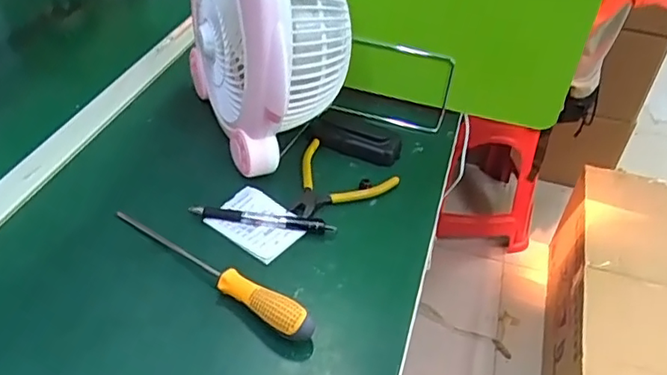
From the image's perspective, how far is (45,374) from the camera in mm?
457

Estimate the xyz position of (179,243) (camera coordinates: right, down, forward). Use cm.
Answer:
(-14.6, 5.3, 54.8)

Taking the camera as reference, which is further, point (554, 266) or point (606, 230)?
point (554, 266)

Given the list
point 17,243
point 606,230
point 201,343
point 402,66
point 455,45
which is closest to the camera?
point 201,343

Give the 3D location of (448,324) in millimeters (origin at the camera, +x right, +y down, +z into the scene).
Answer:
(261, 311, 1320)

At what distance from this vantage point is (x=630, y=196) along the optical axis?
46.22 inches

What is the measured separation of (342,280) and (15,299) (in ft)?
0.933

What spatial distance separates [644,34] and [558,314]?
1.957 ft

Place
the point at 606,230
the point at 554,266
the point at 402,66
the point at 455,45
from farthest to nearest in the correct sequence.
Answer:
the point at 554,266
the point at 606,230
the point at 402,66
the point at 455,45

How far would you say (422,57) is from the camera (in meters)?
0.699

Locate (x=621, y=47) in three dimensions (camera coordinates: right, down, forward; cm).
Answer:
(56.6, -27.6, 114.6)

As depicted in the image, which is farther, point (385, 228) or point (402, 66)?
point (402, 66)

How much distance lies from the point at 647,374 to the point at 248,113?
79.8 cm

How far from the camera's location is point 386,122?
0.699 m

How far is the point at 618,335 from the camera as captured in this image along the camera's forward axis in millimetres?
1004

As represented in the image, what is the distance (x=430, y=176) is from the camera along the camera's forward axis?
64.6 centimetres

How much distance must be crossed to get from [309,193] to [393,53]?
0.221m

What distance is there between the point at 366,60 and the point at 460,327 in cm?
78.4

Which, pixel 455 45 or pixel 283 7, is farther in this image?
pixel 455 45

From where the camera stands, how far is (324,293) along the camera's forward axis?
1.695 ft

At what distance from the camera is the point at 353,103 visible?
0.723m

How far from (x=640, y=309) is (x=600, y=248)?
5.04 inches

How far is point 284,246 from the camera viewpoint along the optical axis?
21.99 inches
